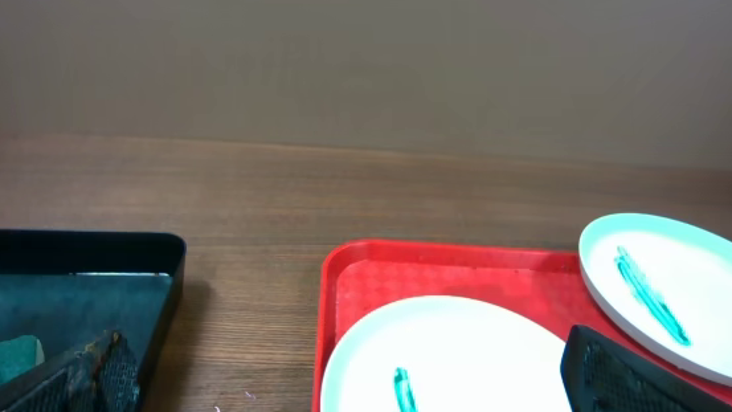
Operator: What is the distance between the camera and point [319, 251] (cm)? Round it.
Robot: 41
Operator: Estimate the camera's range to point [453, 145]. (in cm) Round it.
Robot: 63
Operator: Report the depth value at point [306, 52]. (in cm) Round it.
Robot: 54
